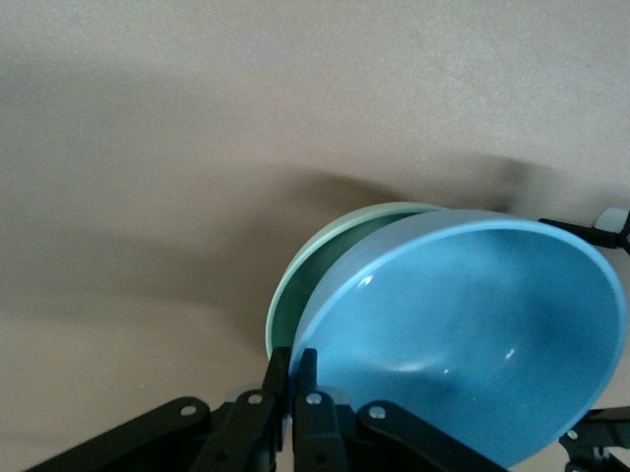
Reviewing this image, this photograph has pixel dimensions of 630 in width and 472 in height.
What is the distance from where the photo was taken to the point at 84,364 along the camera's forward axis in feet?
0.794

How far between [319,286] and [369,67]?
11.8 centimetres

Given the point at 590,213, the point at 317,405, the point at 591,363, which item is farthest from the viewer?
the point at 590,213

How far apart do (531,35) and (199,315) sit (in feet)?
0.786

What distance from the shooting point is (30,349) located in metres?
0.235

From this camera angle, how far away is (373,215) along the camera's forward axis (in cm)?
16.1

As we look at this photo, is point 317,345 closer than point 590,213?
Yes

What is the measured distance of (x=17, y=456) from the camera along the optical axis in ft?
0.870

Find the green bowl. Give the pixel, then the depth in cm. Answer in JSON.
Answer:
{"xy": [300, 285], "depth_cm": 18.3}

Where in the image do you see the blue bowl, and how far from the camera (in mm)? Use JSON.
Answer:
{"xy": [472, 334], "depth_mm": 183}

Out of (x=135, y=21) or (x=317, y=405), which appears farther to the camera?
(x=135, y=21)

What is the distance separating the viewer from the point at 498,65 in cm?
19.6

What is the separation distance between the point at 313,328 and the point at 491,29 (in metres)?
0.173

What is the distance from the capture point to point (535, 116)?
0.208m

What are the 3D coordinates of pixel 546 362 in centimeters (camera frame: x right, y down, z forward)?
(9.8, 5.2, 16.1)

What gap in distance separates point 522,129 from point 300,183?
12.6 centimetres

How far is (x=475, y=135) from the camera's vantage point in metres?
0.209

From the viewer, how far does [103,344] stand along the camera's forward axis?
0.238 m

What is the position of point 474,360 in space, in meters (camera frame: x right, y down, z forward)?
(0.076, 0.058, 0.183)
